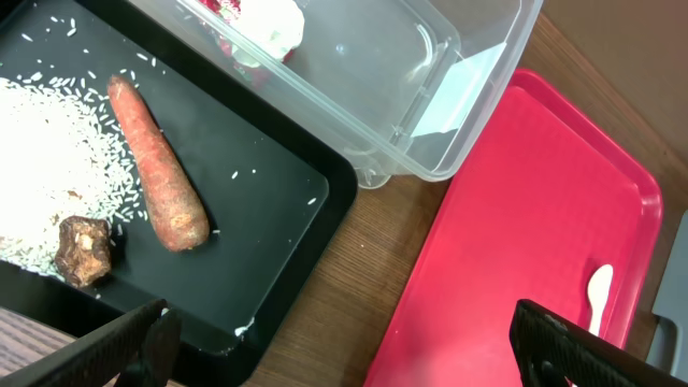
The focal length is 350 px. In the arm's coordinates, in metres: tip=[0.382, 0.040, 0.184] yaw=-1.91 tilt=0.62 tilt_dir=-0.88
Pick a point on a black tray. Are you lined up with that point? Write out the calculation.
Black tray: at (230, 283)
Spot straight below the gripper: (258, 250)
Offset right in the image ≈ -0.020 m
Offset up in the image ≈ -0.025 m
Image right, in the arm's axes = (cos(yaw), sin(yaw)) = (cos(-1.91), sin(-1.91)) = (-0.333, -0.943)
Image up, in the arm's axes = (-sin(yaw), cos(yaw)) = (0.943, -0.333)
Move = offset right × image right + offset up × image up = -0.020 × (-0.333, -0.943) + (-0.025) × (0.943, -0.333) = (-0.017, 0.027) m
Target = tip + move = (0.382, 0.040) + (-0.017, 0.027) = (0.365, 0.067) m
Distance to move = √((-0.017)² + 0.027²) = 0.032 m
Lined up (within 0.02 m)? 0.032 ≥ 0.02, so no
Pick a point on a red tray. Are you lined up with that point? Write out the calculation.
Red tray: at (550, 211)
Spot straight below the gripper: (258, 250)
Offset right in the image ≈ 0.321 m
Offset up in the image ≈ 0.037 m
Image right, in the arm's axes = (cos(yaw), sin(yaw)) = (cos(-1.91), sin(-1.91)) = (-0.333, -0.943)
Image up, in the arm's axes = (-sin(yaw), cos(yaw)) = (0.943, -0.333)
Move = offset right × image right + offset up × image up = 0.321 × (-0.333, -0.943) + 0.037 × (0.943, -0.333) = (-0.072, -0.315) m
Target = tip + move = (0.382, 0.040) + (-0.072, -0.315) = (0.310, -0.275) m
Distance to move = √((-0.072)² + (-0.315)²) = 0.323 m
Lined up (within 0.02 m)? 0.323 ≥ 0.02, so no
